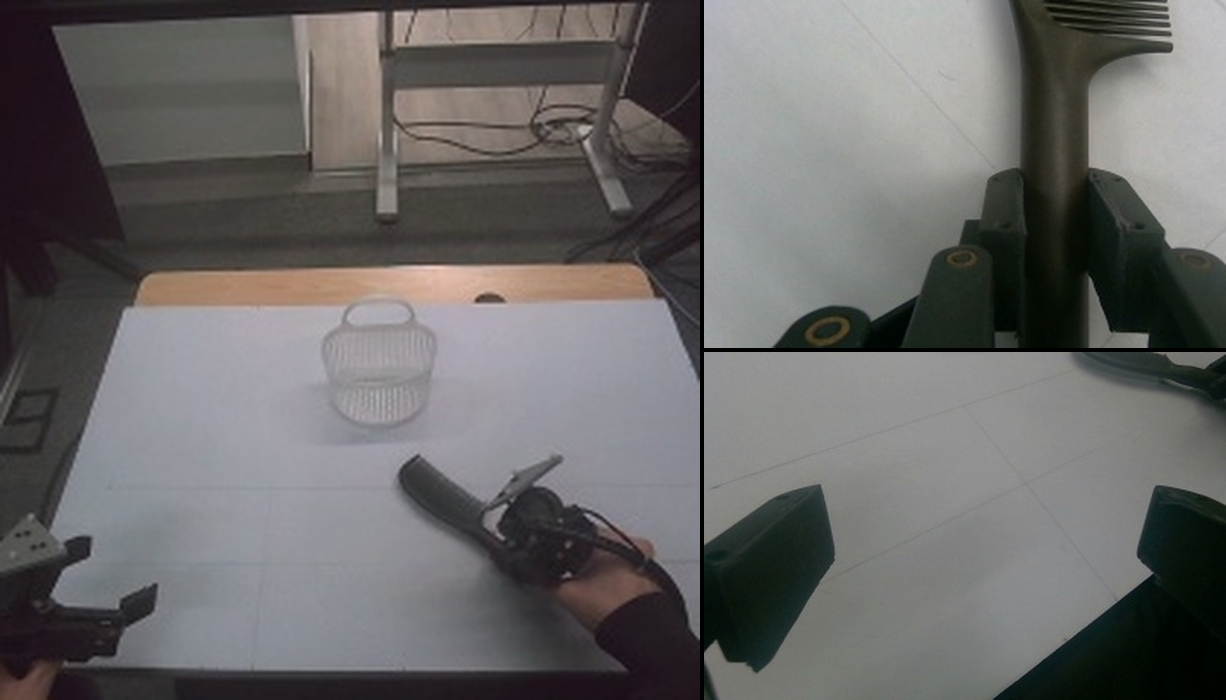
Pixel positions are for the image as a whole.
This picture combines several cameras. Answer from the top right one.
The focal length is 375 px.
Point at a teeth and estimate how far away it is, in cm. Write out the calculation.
Position in the image: (1106, 4)
Edges: (1046, 9), (1168, 9)
Apparent size = 1168 − 1046 = 122 px
True size ≈ 3.2 cm
Distance from the camera = focal length × true size ÷ apparent size = 375 × 3.2 ÷ 122 = 9.8 cm
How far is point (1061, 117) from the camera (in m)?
0.084
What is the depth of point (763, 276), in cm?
11.9
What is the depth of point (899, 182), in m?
0.120
